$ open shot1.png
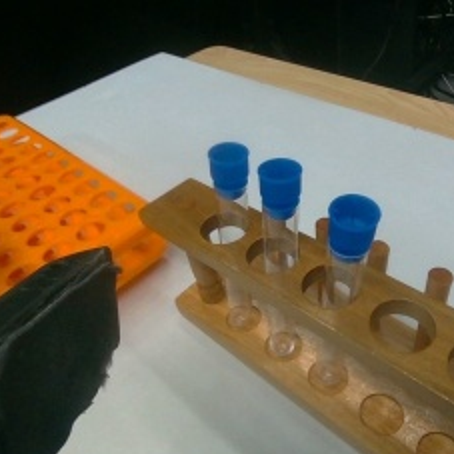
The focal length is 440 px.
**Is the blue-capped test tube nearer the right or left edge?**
right

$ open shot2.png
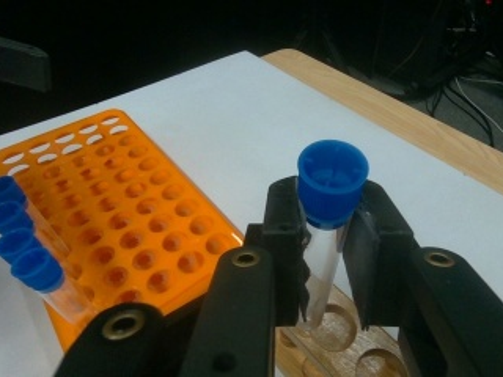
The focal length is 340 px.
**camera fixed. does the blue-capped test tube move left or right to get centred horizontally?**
left

